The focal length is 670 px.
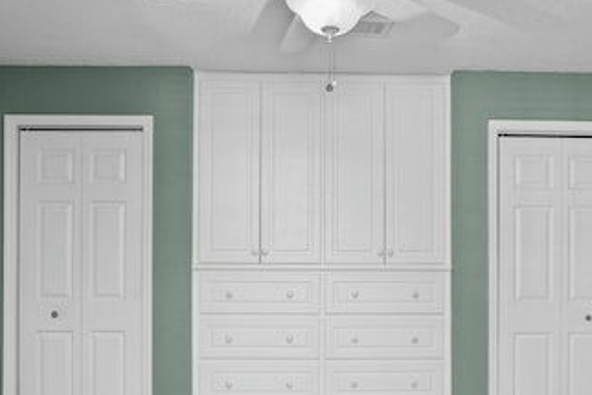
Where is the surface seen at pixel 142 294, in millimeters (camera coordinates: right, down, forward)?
(-956, 613, 4169)

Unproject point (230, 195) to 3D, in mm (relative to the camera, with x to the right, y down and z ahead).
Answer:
(-410, -5, 4258)

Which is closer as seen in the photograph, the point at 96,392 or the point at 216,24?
the point at 216,24

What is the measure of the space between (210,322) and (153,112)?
4.46 feet

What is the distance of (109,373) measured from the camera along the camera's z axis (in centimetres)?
414

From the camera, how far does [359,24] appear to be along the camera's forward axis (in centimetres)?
340

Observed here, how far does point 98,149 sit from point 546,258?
292 centimetres

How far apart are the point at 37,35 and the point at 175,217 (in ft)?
4.18

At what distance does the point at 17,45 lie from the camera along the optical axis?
3.88 meters

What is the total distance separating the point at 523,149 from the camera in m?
4.27

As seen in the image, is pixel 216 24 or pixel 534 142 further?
pixel 534 142

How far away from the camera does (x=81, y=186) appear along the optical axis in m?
4.24

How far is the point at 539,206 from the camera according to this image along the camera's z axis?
4.23 metres

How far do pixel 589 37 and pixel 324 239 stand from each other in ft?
6.21

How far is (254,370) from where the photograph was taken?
13.7 ft

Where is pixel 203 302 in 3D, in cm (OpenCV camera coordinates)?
(-58, 67, 420)

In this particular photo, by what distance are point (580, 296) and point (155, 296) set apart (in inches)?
106

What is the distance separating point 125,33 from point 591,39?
2500mm

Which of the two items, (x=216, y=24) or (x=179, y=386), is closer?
(x=216, y=24)

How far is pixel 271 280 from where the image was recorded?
4.21 meters

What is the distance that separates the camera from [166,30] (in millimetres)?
3597
